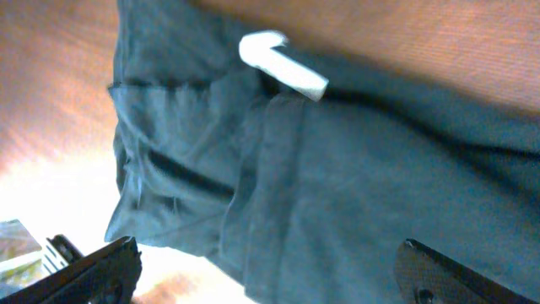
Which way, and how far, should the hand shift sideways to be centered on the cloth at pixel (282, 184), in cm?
Roughly 1.0 centimeters to the right.
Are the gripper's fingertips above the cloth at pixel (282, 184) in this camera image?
No.
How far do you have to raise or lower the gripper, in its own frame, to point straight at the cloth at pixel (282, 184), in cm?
You'd move 3.3 centimeters down.
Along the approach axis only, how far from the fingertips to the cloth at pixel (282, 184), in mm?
99 millimeters along the approach axis.
